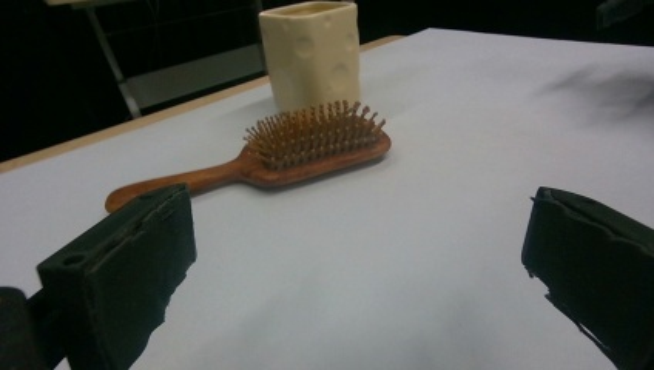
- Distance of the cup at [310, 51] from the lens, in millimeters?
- 322 millimeters
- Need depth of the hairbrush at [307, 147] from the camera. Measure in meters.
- 0.279 meters
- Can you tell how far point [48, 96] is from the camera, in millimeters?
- 1379 millimeters
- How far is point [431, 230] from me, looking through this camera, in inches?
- 8.8 inches
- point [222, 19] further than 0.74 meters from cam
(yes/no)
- yes
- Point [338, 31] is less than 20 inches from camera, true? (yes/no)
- yes
